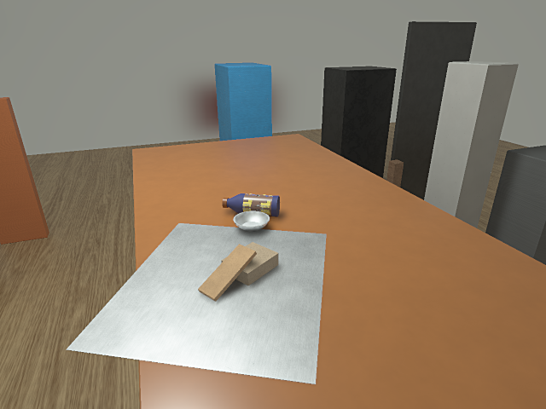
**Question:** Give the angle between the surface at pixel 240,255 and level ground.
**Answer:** 22 deg

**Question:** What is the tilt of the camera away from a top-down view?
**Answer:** 66 deg

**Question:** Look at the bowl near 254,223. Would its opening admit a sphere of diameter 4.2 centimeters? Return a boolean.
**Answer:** true

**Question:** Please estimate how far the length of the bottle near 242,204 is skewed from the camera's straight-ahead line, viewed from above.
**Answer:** 80 deg

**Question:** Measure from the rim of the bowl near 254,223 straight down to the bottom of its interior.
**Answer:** 2.2 centimeters

